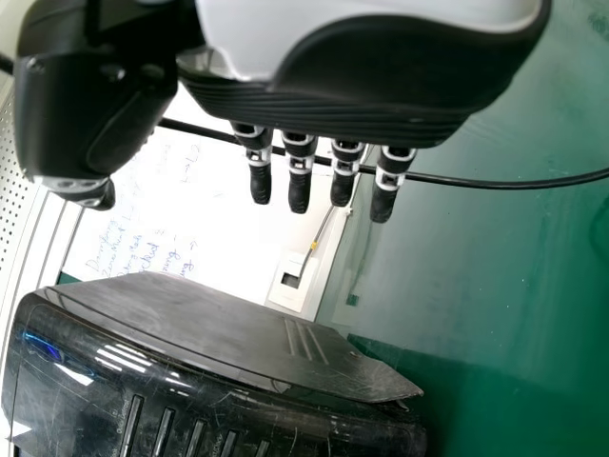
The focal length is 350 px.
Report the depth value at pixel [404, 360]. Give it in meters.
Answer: 0.273 m
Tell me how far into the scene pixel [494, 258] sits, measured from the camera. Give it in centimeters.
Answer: 21.1 cm
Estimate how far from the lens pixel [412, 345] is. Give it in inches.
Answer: 10.7 in
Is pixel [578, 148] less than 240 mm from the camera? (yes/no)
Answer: Yes
